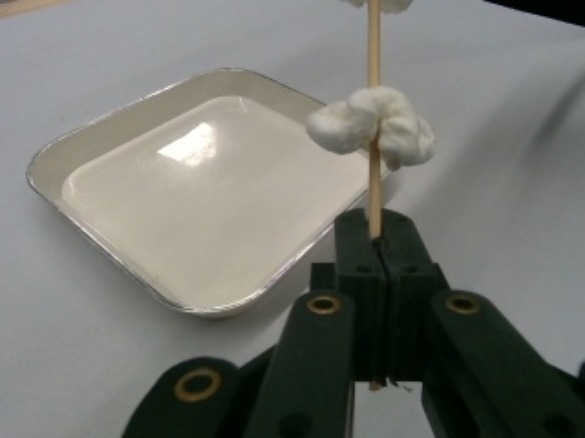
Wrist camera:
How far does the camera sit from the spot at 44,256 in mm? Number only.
195
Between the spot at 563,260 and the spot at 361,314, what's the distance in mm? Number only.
166
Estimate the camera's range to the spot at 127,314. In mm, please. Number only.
174
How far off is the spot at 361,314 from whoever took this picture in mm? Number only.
78
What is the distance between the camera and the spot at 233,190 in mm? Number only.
221
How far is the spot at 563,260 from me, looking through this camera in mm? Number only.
189
